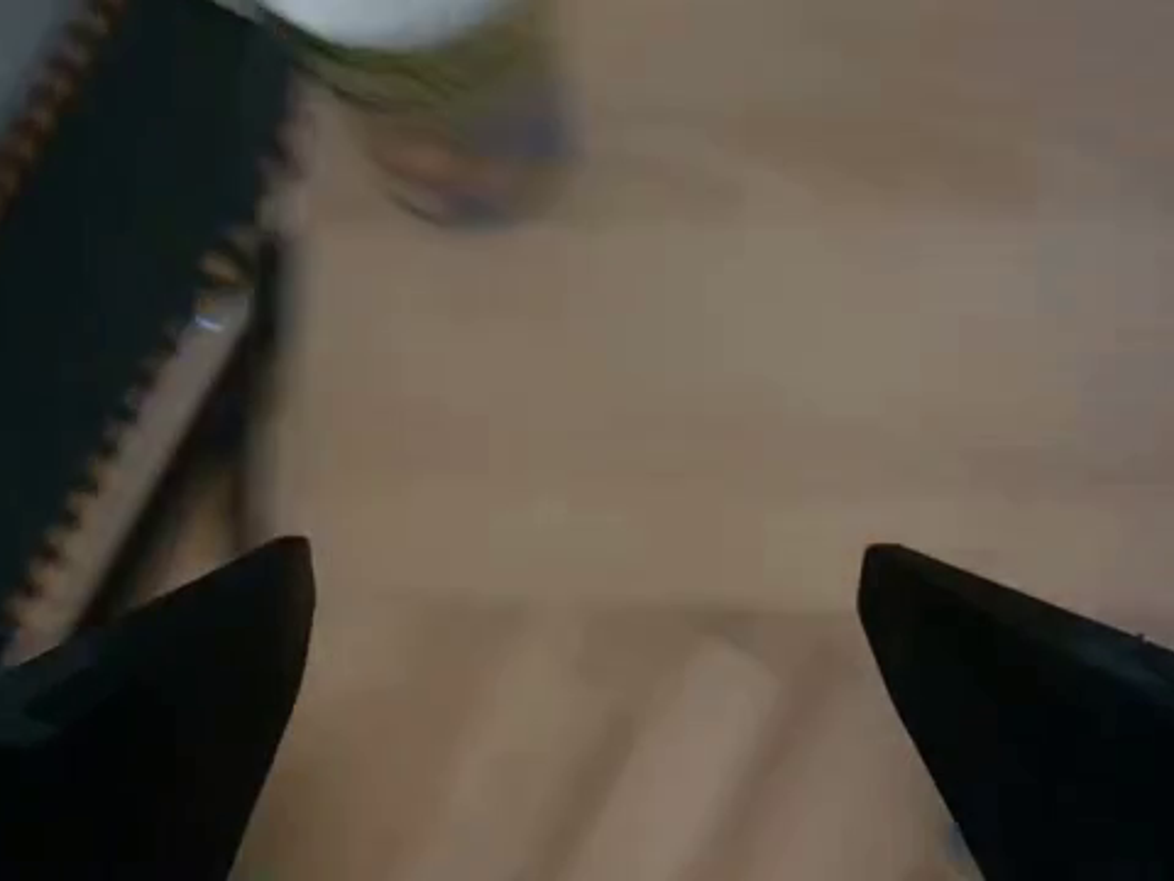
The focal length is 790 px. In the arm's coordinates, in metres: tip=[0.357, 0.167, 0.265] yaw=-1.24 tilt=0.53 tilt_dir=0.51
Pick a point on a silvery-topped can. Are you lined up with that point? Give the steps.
Silvery-topped can: pixel (470, 162)
Where the gripper would land: (616, 583)
Offset right in the picture ≈ -0.038 m
Offset up in the picture ≈ 0.117 m
Picture right, in the arm's axes = (cos(yaw), sin(yaw)) = (cos(-1.24), sin(-1.24)) = (0.325, -0.946)
Picture up, in the arm's axes = (-sin(yaw), cos(yaw)) = (0.946, 0.325)
Move = offset right × picture right + offset up × picture up = -0.038 × (0.325, -0.946) + 0.117 × (0.946, 0.325) = (0.098, 0.074) m
Goal = tip + move = (0.357, 0.167) + (0.098, 0.074) = (0.455, 0.241) m
Length of the move = √(0.098² + 0.074²) = 0.123 m
Lined up (within 0.02 m)? 0.123 ≥ 0.02, so no
